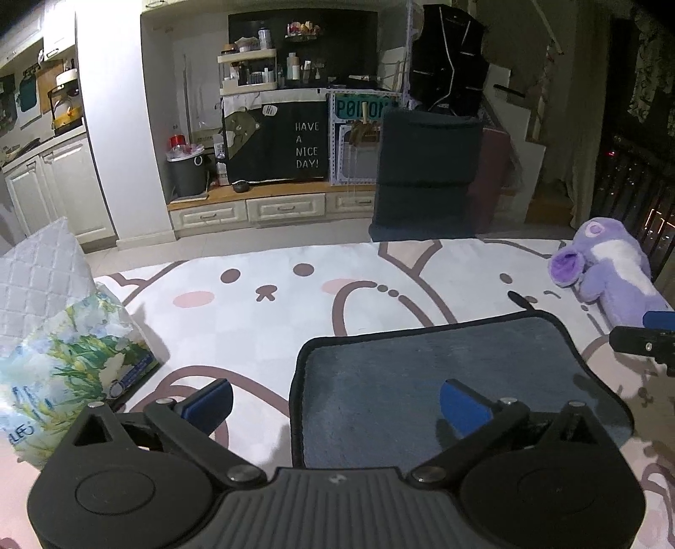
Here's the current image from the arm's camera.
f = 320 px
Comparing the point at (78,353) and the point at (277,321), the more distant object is the point at (277,321).
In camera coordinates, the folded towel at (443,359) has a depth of 27 cm.
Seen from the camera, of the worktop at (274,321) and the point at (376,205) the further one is the point at (376,205).
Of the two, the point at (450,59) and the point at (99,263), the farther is the point at (99,263).
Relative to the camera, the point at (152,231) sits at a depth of 179 cm.
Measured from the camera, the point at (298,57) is 138 cm away.
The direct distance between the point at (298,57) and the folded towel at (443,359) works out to 189 cm.
